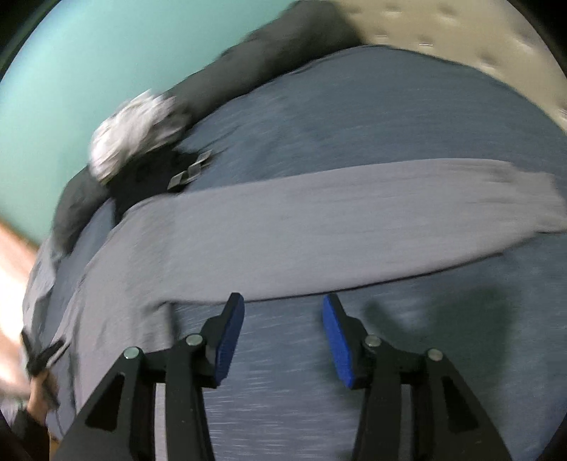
**Question:** camera to the sweater near <284, 231> distance pls
A. 9.3 inches
B. 4.6 inches
**Answer:** A.

**Question:** Which of pixel <112, 185> and pixel <297, 189> is at the greater distance from the camera?
A. pixel <112, 185>
B. pixel <297, 189>
**Answer:** A.

**Question:** Report the depth value at pixel <404, 271>.
A. 3.5 inches
B. 6.0 inches
**Answer:** B.

**Question:** Would you say pixel <208, 200> is behind pixel <125, 118>, depth-wise, from the camera's view?
A. Yes
B. No
**Answer:** B.

**Question:** Guess how far pixel <142, 132> is from the lens.
A. 32.3 inches
B. 21.2 inches
**Answer:** B.

**Question:** Next, the distance between pixel <112, 185> and the sweater near <284, 231>.
A. 18.7 inches
B. 27.8 inches
**Answer:** B.

**Question:** Tell me the distance from the viewpoint to pixel <408, 404>.
A. 2.2 inches
B. 4.1 inches
**Answer:** B.

